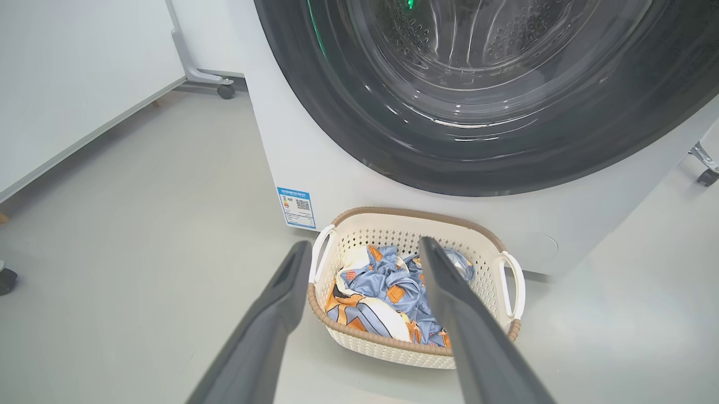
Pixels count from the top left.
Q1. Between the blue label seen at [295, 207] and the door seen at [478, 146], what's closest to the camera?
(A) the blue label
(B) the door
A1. (B) the door

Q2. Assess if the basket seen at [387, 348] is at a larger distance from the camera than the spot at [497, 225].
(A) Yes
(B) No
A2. (B) No

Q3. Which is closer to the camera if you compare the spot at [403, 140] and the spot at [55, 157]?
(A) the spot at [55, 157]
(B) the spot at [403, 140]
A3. (B) the spot at [403, 140]

